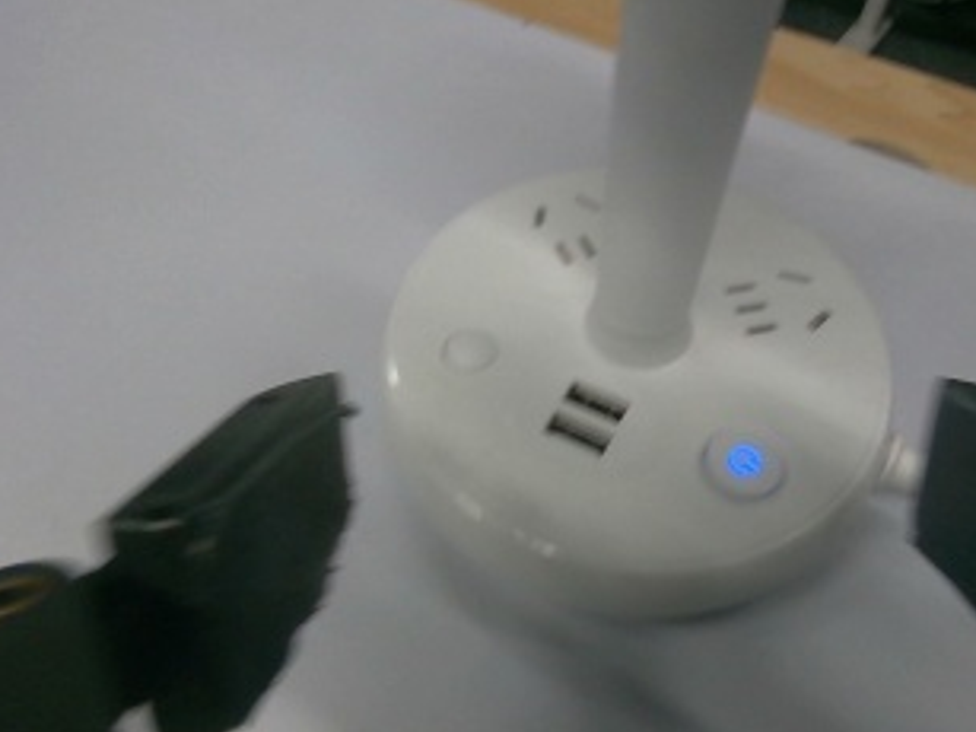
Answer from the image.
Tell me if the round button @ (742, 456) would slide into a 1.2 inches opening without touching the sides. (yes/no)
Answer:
Yes
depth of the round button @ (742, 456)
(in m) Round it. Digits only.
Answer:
0.14
